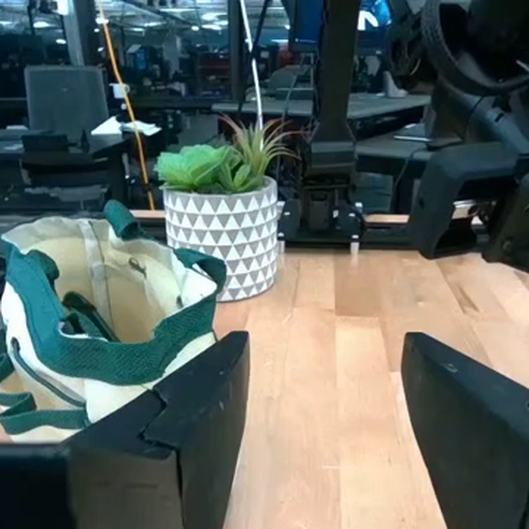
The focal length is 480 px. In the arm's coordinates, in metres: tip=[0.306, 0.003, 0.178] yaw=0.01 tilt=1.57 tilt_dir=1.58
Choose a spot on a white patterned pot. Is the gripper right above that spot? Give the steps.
White patterned pot: pixel (222, 225)
Where the gripper would land: below the picture
Error right in the picture: about -0.075 m
Error up in the picture: about 0.406 m
Picture right, in the arm's axes = (cos(yaw), sin(yaw)) = (cos(0.01), sin(0.01)) = (1.000, 0.010)
Picture up, in the arm's axes = (-sin(yaw), cos(yaw)) = (-0.010, 1.000)
Move = error right * picture right + error up * picture up = -0.075 * (1.000, 0.010) + 0.406 * (-0.010, 1.000) = (-0.079, 0.405) m
New position = tip + move = (0.306, 0.003) + (-0.079, 0.405) = (0.227, 0.408) m
Distance to move = sqrt((-0.079)^2 + 0.405^2) = 0.413 m
Lined up (within 0.02 m)? 0.413 >= 0.02, so no
